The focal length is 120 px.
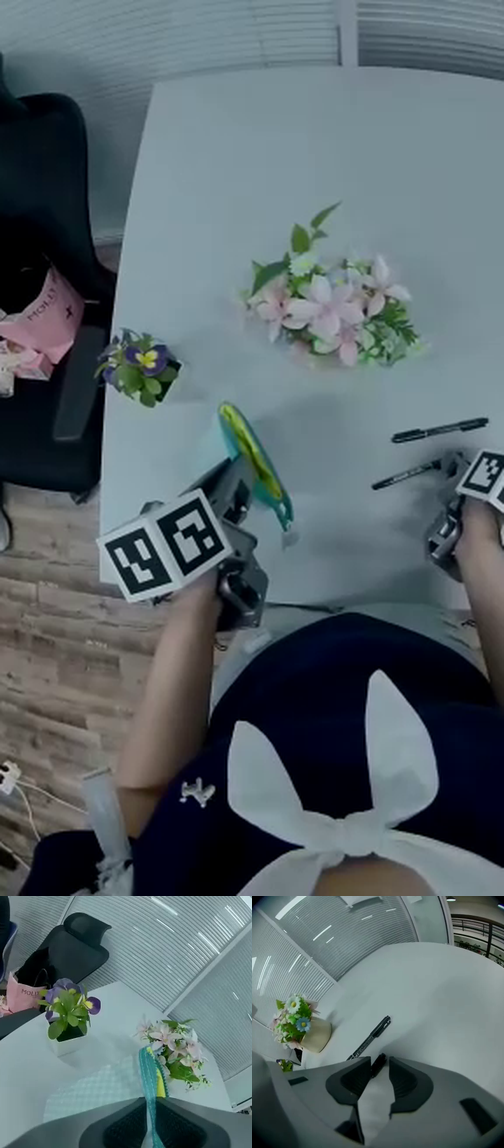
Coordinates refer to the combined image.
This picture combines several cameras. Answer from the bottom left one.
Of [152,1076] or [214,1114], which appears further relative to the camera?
[152,1076]

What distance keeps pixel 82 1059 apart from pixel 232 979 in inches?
37.94

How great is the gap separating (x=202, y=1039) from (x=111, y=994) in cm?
78.4

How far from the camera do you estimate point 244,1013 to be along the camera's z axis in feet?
2.08

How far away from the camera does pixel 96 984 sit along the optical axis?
894mm

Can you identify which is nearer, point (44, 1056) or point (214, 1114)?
point (214, 1114)

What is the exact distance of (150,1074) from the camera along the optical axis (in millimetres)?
113

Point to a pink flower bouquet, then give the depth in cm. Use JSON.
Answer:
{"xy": [175, 1049], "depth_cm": 23.6}

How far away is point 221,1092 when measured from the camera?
0.47m

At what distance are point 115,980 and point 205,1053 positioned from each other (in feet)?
2.87

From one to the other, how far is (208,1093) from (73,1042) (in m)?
0.60

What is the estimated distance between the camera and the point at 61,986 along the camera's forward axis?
20.5cm

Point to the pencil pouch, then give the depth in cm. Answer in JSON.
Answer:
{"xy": [150, 1078], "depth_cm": 11.0}

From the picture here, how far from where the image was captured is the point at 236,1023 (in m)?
0.68

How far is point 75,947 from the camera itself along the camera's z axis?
2.150 feet

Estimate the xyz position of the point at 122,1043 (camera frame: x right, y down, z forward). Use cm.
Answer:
(-1.1, 7.1, 38.6)

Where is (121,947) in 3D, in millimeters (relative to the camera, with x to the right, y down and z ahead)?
(-45, -496, 744)

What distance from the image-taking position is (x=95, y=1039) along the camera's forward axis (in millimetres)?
344

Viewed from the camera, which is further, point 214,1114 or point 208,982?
point 208,982
